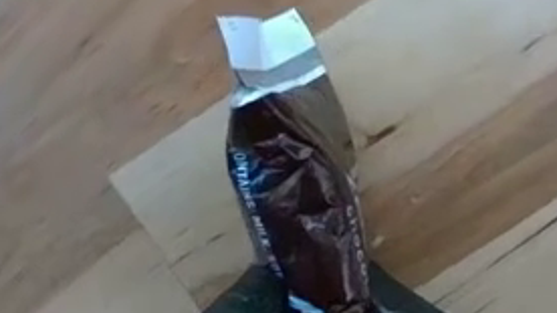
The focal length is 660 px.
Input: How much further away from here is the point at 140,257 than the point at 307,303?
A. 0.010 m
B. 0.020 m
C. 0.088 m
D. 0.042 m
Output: B
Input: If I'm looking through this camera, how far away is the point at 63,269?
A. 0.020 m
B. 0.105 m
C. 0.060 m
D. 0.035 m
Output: B
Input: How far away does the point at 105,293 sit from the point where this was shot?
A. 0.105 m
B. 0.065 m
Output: A
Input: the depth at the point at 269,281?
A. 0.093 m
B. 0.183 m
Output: A
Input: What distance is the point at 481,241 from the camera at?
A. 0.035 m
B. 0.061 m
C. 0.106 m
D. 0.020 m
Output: C
